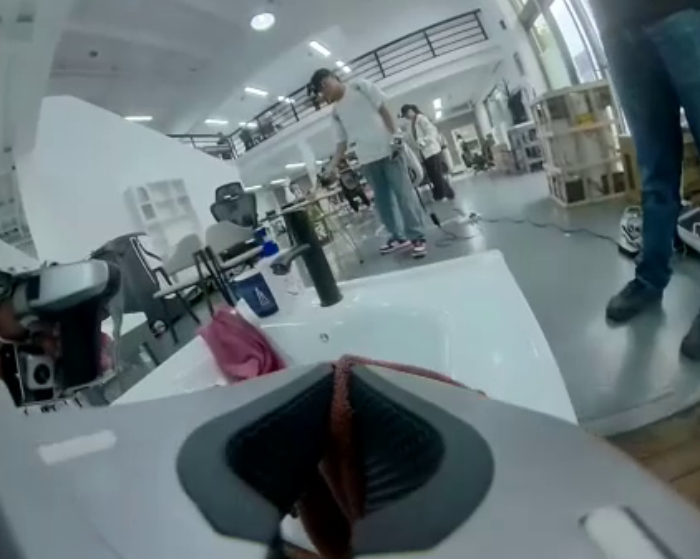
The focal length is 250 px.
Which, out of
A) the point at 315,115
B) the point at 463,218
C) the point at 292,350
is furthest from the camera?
the point at 315,115

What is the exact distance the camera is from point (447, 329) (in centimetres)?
28.6

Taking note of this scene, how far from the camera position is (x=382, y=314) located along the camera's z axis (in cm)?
37.8

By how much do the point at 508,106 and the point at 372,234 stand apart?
3.733m

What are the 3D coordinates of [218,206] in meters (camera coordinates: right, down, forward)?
(-1.356, -0.721, 2.312)

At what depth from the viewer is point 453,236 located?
200.8 centimetres

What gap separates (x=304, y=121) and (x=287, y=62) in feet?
6.580

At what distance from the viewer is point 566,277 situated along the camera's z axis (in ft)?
3.098

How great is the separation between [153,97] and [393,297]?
29.615 feet

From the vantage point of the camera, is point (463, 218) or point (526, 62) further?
point (526, 62)

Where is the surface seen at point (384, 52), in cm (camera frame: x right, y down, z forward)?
(86.5, -545.0, 459.0)

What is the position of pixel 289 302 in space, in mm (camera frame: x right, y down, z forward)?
(-114, 45, 467)

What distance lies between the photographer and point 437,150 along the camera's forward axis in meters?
2.993

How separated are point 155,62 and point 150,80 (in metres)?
0.642

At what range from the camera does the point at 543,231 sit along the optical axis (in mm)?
1426

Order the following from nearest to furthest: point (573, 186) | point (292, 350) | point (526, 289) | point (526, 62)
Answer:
1. point (292, 350)
2. point (526, 289)
3. point (573, 186)
4. point (526, 62)

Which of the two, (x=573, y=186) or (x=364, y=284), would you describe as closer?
(x=364, y=284)

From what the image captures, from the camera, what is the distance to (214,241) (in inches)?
83.29

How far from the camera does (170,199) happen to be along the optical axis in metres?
3.467

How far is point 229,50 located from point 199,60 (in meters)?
0.887

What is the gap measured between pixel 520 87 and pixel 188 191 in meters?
6.450

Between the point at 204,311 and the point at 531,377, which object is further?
the point at 204,311

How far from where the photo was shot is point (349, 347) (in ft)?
1.326
